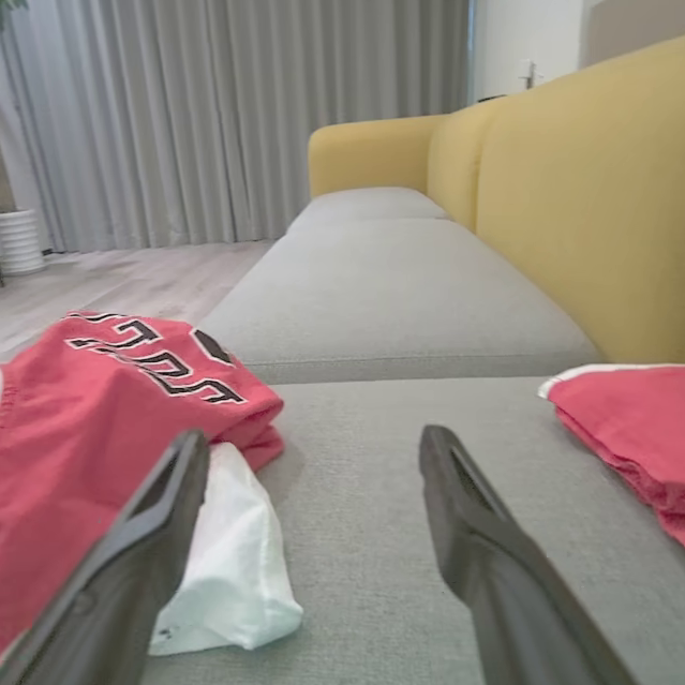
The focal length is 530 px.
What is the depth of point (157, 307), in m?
2.238
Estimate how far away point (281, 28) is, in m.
3.176
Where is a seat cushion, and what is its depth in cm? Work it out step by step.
Pixel: (375, 299)
Opposite edges: (220, 305), (544, 294)
Size in pixels = √((544 − 220)² + (305 − 294)²) = 324 px
Actual size ≈ 49.1 cm
Depth = focal length × actual size ÷ size in pixels = 530 × 49.1 ÷ 324 = 80.3 cm
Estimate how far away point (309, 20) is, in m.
3.152
